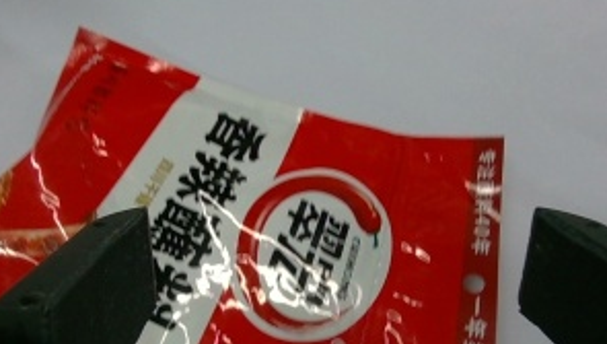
1. Pixel (344, 268) and pixel (282, 91): which is further from the camera?
pixel (282, 91)
2. How much distance separates the camera from pixel (437, 233)? Answer in cm. Roughly is fine. Number only.
19
3. How far away from the viewer does pixel (293, 153) sit? Answer in cm. Roughly is fine. Number only.
22
4. Which has more distance from the camera: pixel (7, 110) or pixel (533, 33)?
pixel (533, 33)
